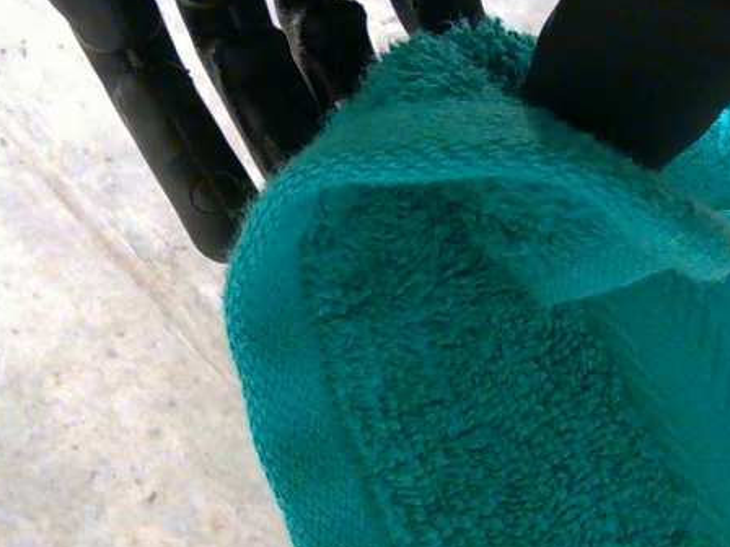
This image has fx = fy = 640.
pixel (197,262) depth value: 0.745 m.
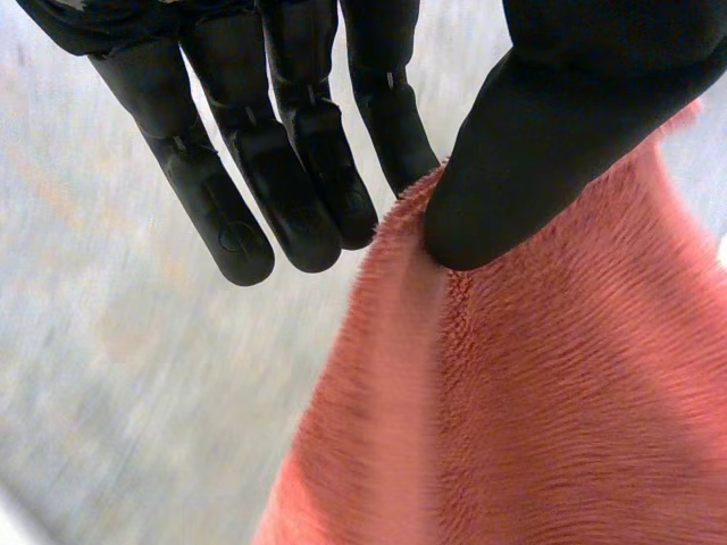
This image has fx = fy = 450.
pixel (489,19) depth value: 0.600 m.
